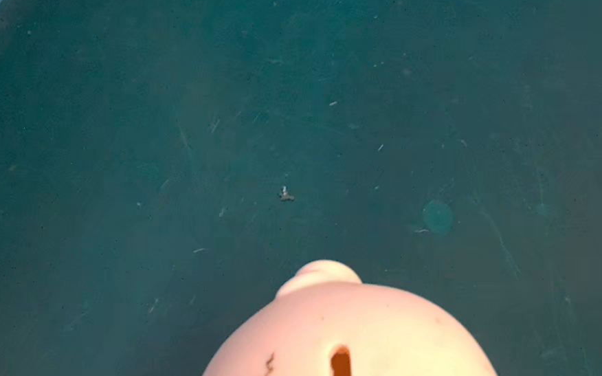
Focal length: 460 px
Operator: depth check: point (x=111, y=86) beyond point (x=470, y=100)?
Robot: yep
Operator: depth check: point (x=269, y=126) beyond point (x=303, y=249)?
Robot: yep
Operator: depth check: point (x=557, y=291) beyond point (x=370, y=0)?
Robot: nope
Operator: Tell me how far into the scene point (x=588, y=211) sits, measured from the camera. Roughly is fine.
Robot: approximately 21 cm
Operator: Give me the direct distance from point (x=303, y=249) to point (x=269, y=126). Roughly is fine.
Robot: approximately 8 cm
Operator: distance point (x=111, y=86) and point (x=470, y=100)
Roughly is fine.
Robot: approximately 21 cm
